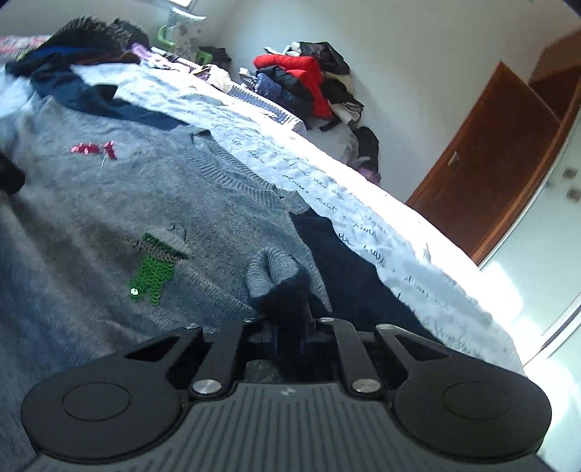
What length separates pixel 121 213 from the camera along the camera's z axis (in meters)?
0.164

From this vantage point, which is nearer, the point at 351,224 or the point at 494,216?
the point at 351,224

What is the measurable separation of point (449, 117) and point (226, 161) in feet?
7.997

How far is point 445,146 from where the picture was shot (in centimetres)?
204.5

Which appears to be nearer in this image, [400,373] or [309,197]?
[400,373]

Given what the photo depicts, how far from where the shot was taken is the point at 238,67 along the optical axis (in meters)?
2.391

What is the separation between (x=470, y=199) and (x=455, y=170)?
311 mm

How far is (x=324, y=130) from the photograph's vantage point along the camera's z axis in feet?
6.274

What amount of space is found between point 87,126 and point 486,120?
8.932 ft

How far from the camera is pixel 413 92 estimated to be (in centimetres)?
196.3

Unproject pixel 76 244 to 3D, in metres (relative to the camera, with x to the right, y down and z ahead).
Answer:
(-0.124, 0.002, 0.125)

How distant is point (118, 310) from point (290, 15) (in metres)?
2.972

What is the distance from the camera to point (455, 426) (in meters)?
0.037

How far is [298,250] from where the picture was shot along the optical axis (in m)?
0.239

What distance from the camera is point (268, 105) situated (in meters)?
1.010

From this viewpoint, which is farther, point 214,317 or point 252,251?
point 252,251

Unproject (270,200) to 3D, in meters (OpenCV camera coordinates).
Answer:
(-0.018, -0.044, 0.287)

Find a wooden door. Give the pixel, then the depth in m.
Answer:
(490,159), 1.896 m
